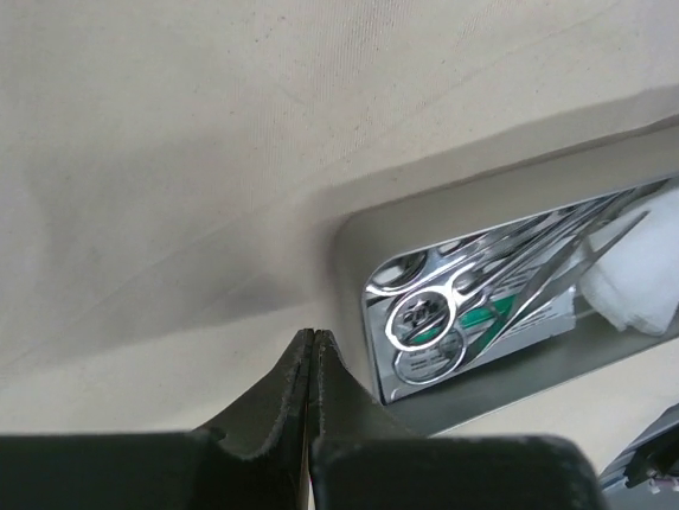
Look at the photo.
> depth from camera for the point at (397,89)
13 cm
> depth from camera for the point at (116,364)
15 cm
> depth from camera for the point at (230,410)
8 cm
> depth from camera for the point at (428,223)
15 cm
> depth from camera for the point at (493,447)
3 cm
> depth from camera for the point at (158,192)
12 cm
